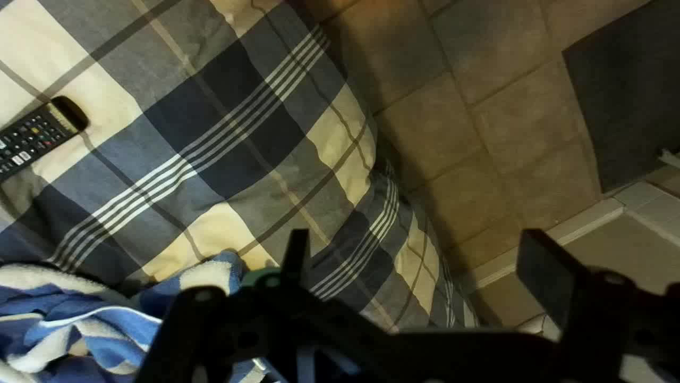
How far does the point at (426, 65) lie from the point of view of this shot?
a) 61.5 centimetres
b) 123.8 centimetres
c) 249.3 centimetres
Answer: b) 123.8 centimetres
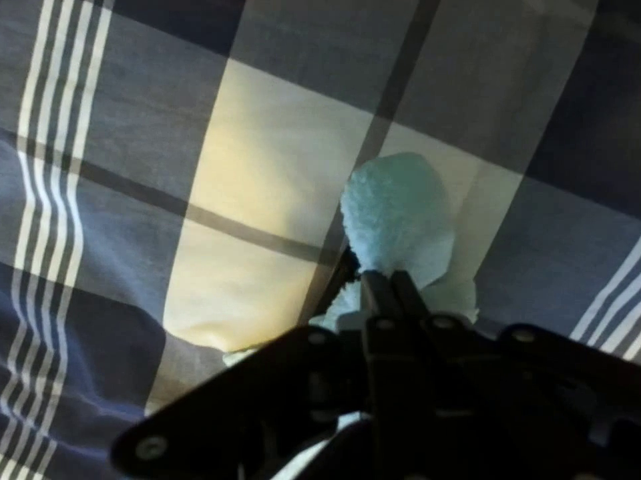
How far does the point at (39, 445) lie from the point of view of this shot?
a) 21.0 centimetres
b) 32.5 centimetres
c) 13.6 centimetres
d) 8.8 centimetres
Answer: b) 32.5 centimetres
